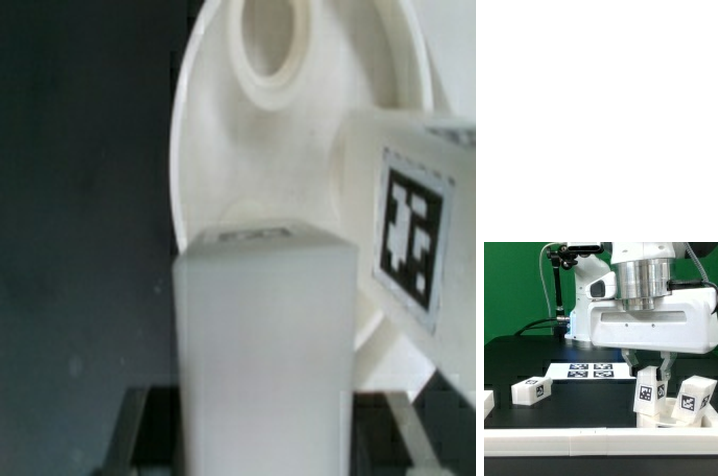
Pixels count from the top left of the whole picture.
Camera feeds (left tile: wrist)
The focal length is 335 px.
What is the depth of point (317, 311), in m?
0.07
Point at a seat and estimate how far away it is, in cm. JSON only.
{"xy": [234, 160], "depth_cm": 14.4}
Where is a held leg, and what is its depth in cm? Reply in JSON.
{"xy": [264, 340], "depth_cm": 7.3}
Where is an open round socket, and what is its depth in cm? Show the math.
Pixel: (268, 47)
Edges: (230, 55), (306, 55)
Size in the image = 306 - 230 = 76 px
True size: about 3.1 cm
Depth = focal length * true size / size in the image = 335 * 3.1 / 76 = 13.7 cm
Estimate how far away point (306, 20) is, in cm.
13.5
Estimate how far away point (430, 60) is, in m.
0.12
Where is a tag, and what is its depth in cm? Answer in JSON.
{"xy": [417, 213], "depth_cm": 9.8}
